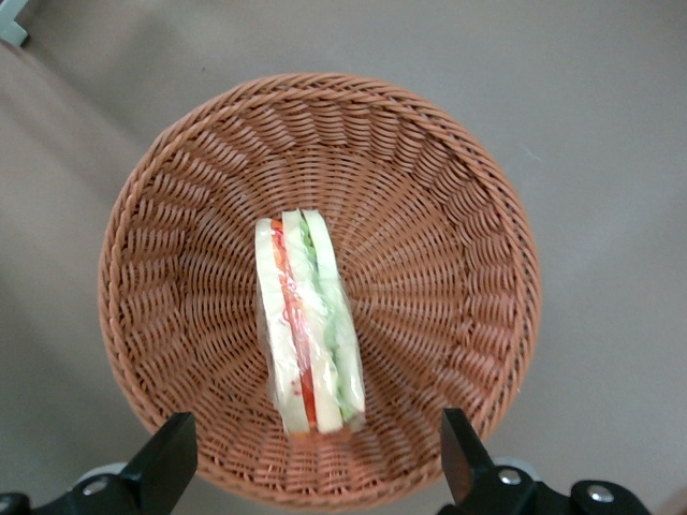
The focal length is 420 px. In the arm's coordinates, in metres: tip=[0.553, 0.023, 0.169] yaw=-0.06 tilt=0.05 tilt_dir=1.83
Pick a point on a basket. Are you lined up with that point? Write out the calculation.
Basket: pixel (451, 215)
Where the gripper would land: (326, 344)
Offset right in the image ≈ 0.089 m
Offset up in the image ≈ 0.070 m
Image right, in the arm's axes = (cos(yaw), sin(yaw)) = (cos(-0.06), sin(-0.06)) = (0.998, -0.060)
Image up, in the arm's axes = (-sin(yaw), cos(yaw)) = (0.060, 0.998)
Move = offset right × image right + offset up × image up = 0.089 × (0.998, -0.060) + 0.070 × (0.060, 0.998) = (0.093, 0.065) m
Goal = tip + move = (0.553, 0.023) + (0.093, 0.065) = (0.646, 0.088) m
Distance to move = √(0.093² + 0.065²) = 0.113 m
Lined up (within 0.02 m)? 0.113 ≥ 0.02, so no
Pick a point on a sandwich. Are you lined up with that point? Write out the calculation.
Sandwich: pixel (308, 324)
Where the gripper would land: (326, 344)
Offset right in the image ≈ -0.011 m
Offset up in the image ≈ 0.009 m
Image right, in the arm's axes = (cos(yaw), sin(yaw)) = (cos(-0.06), sin(-0.06)) = (0.998, -0.060)
Image up, in the arm's axes = (-sin(yaw), cos(yaw)) = (0.060, 0.998)
Move = offset right × image right + offset up × image up = -0.011 × (0.998, -0.060) + 0.009 × (0.060, 0.998) = (-0.010, 0.010) m
Goal = tip + move = (0.553, 0.023) + (-0.010, 0.010) = (0.543, 0.033) m
Distance to move = √((-0.010)² + 0.010²) = 0.014 m
Lined up (within 0.02 m)? 0.014 < 0.02, so yes
